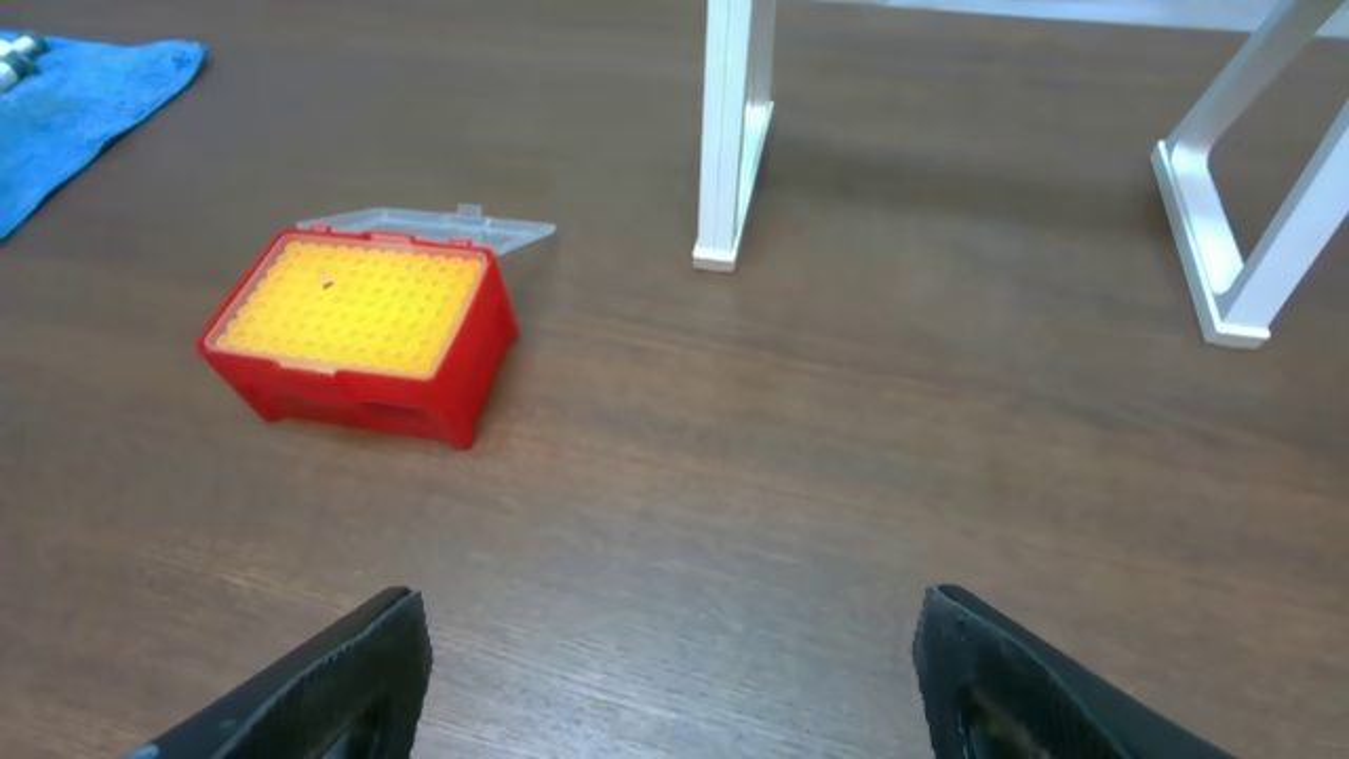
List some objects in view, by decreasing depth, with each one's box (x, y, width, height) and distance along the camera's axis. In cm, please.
blue cloth: [0, 38, 207, 202], 54.5 cm
white metal frame: [1153, 0, 196, 348], 35.6 cm
white metal frame: [693, 0, 83, 272], 34.7 cm
red pipette tip box: [198, 228, 321, 221], 31.8 cm

